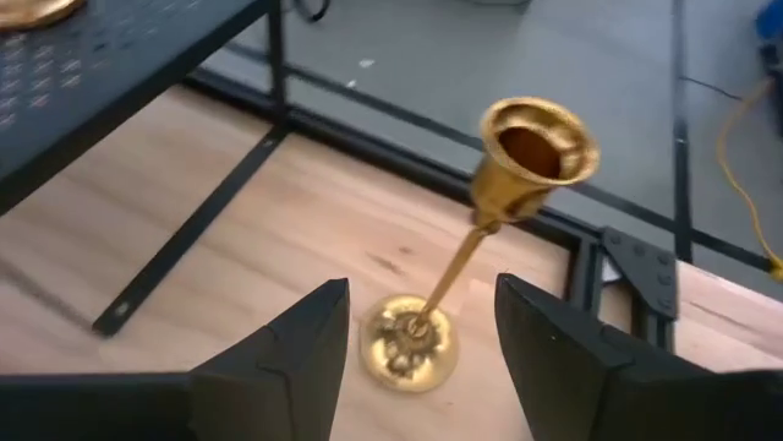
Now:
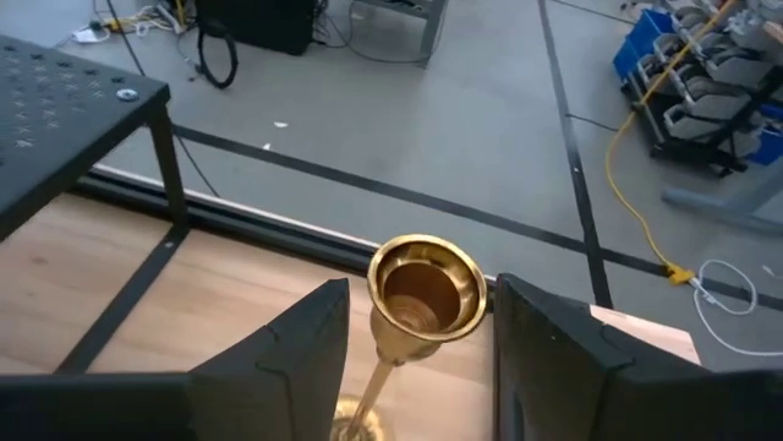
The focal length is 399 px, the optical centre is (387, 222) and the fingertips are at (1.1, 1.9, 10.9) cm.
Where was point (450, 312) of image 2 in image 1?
[552, 173]
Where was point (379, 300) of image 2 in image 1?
[495, 146]
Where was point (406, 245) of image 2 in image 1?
[516, 107]
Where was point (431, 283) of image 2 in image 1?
[531, 152]
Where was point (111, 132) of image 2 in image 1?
[232, 22]
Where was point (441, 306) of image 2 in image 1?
[541, 169]
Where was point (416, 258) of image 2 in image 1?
[526, 122]
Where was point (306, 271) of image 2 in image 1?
[389, 182]
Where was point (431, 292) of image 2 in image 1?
[531, 158]
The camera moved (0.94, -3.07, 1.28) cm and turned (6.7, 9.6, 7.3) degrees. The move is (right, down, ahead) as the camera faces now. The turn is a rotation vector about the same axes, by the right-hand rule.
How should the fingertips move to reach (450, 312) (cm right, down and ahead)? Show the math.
Match in image 1: (552, 173)
Lens distortion: small
Corrected for the turn = (552, 173) rotated by (-6.7, -9.6, -7.3) degrees = (473, 206)
Parallax in y = 206 - 312 = -106 px
Pixels from centre = 206 - 222 = -16 px
Depth = (focal length * move down - pixels from centre * move ahead) / parallax = (399 * (-3.07) - (-16) * 1.28) / (-106) = (-1224.93 - (-20.48)) / (-106) = -1204.45 / (-106) = 11.4 cm
Right of the camera = (x - centre x) * depth / focal length = (450 - 387) * 11.4 / 399 = 1.8 cm
Down from the camera = (y - centre y) * depth / focal length = (312 - 222) * 11.4 / 399 = 2.6 cm
Offset = (right, down, depth) - fingertips = (1.8, 2.6, 11.4) - (1.1, 1.9, 10.9) = (0.7, 0.7, 0.5) cm
Between the fingers? yes
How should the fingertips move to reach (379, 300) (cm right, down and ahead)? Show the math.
Match in image 1: (495, 146)
Lens distortion: small
Corrected for the turn = (495, 146) rotated by (-6.7, -9.6, -7.3) degrees = (418, 187)
Parallax in y = 187 - 300 = -113 px
Pixels from centre = 187 - 222 = -35 px
Depth = (focal length * move down - pixels from centre * move ahead) / parallax = (399 * (-3.07) - (-35) * 1.28) / (-113) = (-1224.93 - (-44.8)) / (-113) = -1180.13 / (-113) = 10.4 cm
Right of the camera = (x - centre x) * depth / focal length = (379 - 387) * 10.4 / 399 = -0.2 cm
Down from the camera = (y - centre y) * depth / focal length = (300 - 222) * 10.4 / 399 = 2.0 cm
Offset = (right, down, depth) - fingertips = (-0.2, 2.0, 10.4) - (1.1, 1.9, 10.9) = (-1.3, 0.1, -0.5) cm
Between the fingers? yes
